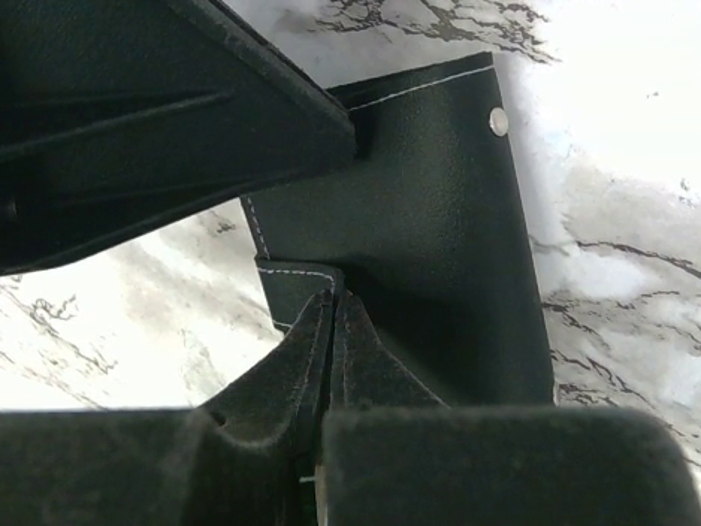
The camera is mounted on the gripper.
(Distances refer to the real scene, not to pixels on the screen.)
the point at (350, 446) ↔ the point at (595, 133) distance	125 mm.
range to the point at (595, 133)	136 mm.
sensor-to-point at (422, 326) distance	147 mm.
the point at (492, 94) range from camera	133 mm.
closer one (the point at (350, 446), the point at (532, 109))	The point at (350, 446).
camera-to-point at (287, 162) distance	130 mm.
the point at (511, 112) distance from lens	143 mm.
